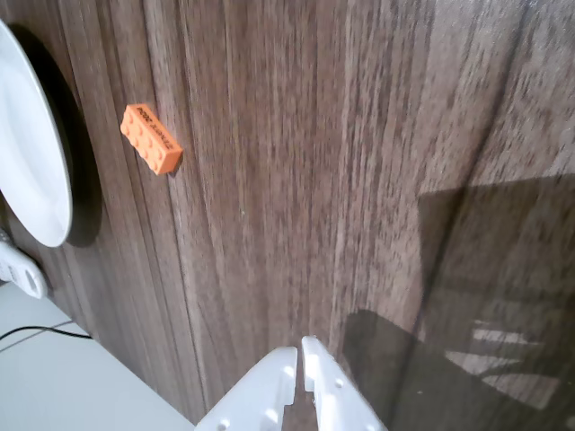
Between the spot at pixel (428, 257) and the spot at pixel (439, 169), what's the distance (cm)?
approximately 3.1cm
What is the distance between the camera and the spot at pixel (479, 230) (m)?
approximately 0.097m
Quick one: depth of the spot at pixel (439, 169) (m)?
approximately 0.099m
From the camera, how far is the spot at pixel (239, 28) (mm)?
approximately 124mm
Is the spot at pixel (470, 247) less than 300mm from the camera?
yes
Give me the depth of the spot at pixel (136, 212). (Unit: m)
approximately 0.230m
